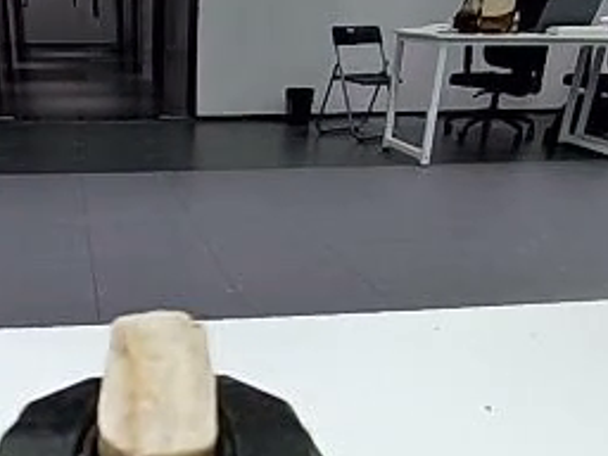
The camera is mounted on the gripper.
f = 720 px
Is the spot at (594, 402) farther from the camera than the spot at (526, 326)?
No
So how far is the spot at (568, 400) from the spot at (193, 364)? Give it in mm. Leave out the unit.
302
Nearer to camera: the spot at (568, 400), or the spot at (193, 364)?
spot at (193, 364)
How far is the spot at (594, 402) away from the spot at (526, 326)? Give it in mm. Leave out the unit.
81
